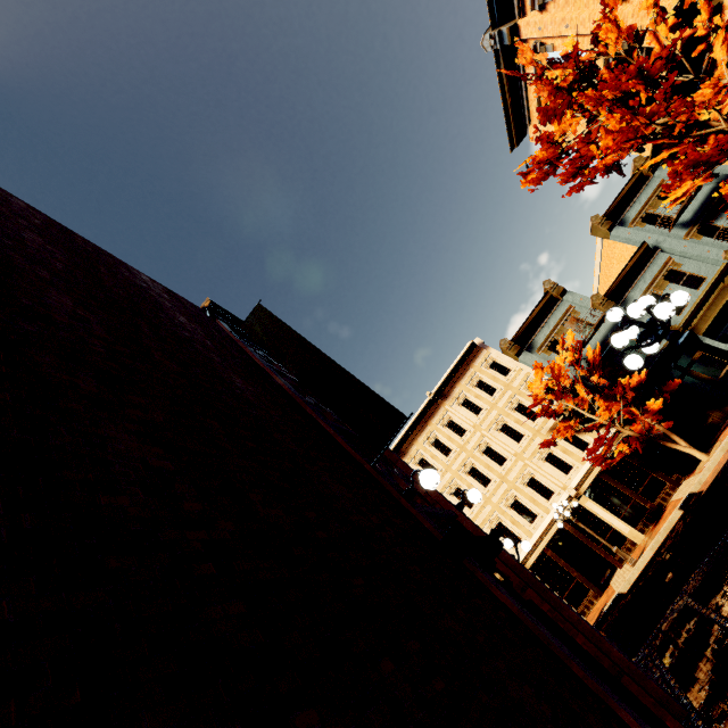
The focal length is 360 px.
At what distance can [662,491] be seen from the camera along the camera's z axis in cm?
1833

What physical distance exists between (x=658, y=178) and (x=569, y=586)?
84.6 ft

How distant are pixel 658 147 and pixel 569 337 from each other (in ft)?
30.5

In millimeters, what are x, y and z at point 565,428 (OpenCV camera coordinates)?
(10002, 3184, 18031)

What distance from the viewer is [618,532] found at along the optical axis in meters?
18.5

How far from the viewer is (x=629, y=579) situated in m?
14.8

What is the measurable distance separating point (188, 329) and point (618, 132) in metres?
12.7

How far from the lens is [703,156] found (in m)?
9.59

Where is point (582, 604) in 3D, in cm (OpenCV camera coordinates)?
(1087, 1194, 1806)

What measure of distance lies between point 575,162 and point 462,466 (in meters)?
17.2

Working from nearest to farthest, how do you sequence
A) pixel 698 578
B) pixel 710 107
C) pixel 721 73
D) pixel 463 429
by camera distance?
pixel 698 578, pixel 710 107, pixel 721 73, pixel 463 429

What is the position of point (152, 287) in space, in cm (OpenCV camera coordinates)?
(-444, -161, 765)

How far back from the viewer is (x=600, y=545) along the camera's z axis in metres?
18.6

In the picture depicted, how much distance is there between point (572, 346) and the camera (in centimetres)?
2048

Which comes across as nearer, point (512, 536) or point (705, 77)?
point (705, 77)

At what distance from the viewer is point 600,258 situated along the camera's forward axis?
26.5 meters

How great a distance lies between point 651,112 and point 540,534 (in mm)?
18928

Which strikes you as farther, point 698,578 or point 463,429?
point 463,429

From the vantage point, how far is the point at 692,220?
22.0 m

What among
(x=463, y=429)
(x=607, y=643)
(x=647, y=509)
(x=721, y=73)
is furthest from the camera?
(x=463, y=429)

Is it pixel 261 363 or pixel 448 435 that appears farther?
pixel 448 435

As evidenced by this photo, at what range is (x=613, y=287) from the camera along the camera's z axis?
874 inches

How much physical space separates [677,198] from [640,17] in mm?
7328
